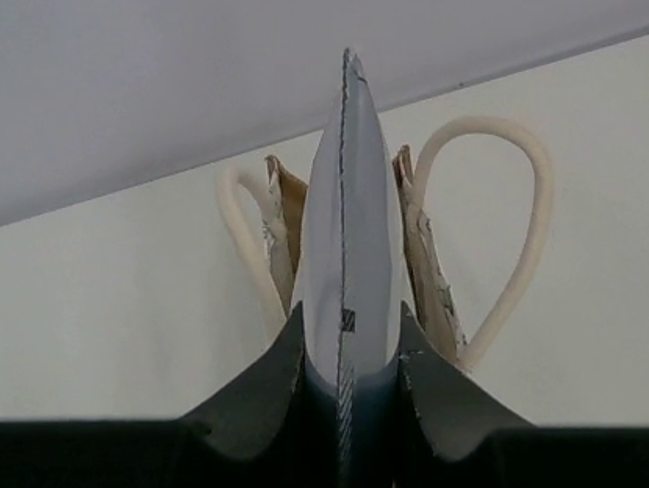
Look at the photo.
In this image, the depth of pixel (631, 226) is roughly 545 mm.
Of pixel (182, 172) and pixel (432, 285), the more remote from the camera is pixel (182, 172).
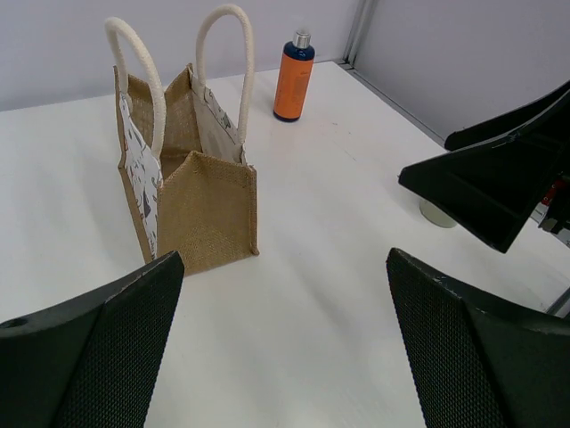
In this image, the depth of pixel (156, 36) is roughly 631 mm.
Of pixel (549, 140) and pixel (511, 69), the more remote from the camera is pixel (511, 69).
